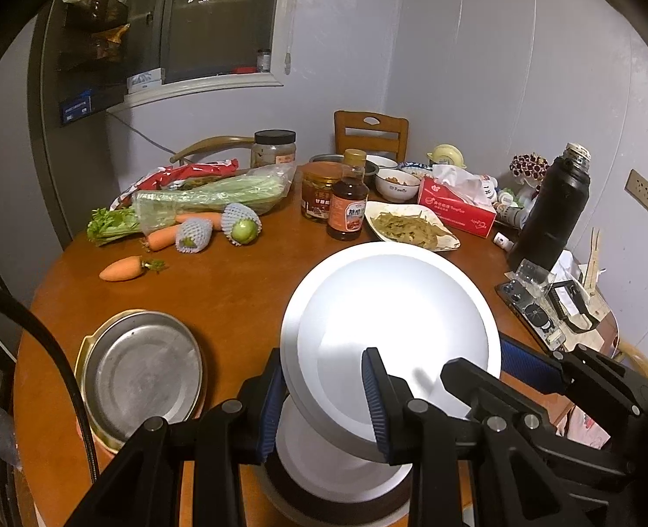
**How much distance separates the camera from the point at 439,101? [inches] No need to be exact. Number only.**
39

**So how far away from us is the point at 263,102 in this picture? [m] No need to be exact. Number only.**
1.18

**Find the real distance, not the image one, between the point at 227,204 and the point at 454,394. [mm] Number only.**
431

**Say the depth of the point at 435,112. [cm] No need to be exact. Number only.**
105

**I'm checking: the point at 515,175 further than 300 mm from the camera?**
Yes.

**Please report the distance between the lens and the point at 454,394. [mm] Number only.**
100

